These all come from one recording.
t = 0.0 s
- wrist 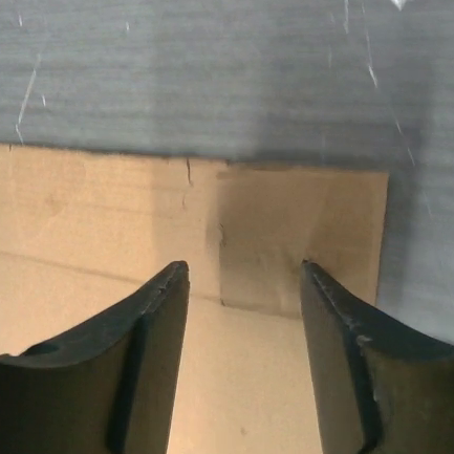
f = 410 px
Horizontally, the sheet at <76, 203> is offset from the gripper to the left.
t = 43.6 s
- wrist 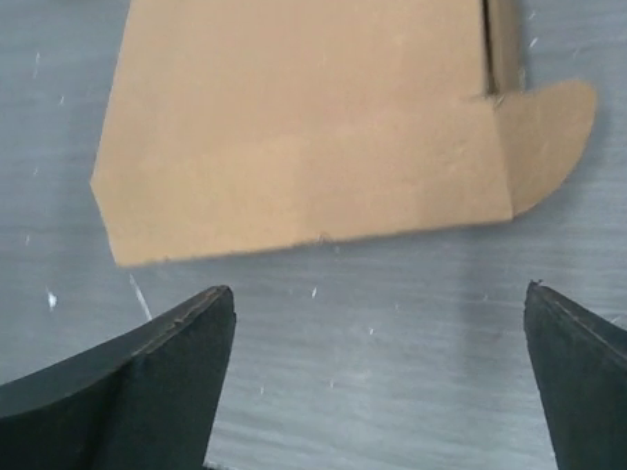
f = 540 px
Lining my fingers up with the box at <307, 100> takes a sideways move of 3.9 centimetres left.
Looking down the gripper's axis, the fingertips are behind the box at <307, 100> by 16.6 centimetres.
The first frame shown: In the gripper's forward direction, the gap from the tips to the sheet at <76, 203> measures 4.8 centimetres.
